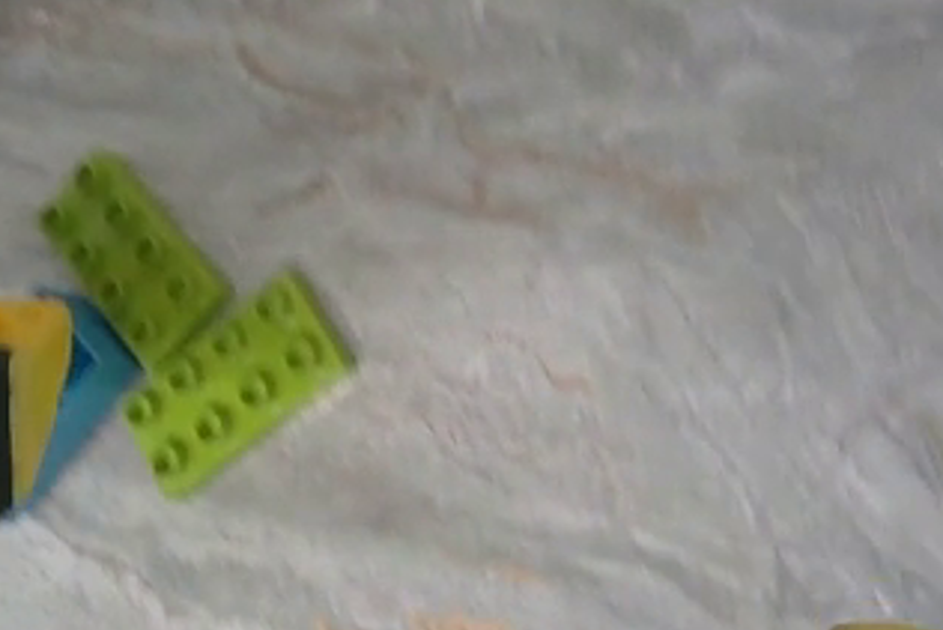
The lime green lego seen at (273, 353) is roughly 3.2cm across.
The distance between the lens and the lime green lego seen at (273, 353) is 30.4cm.
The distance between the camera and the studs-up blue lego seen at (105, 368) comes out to 31.7cm.
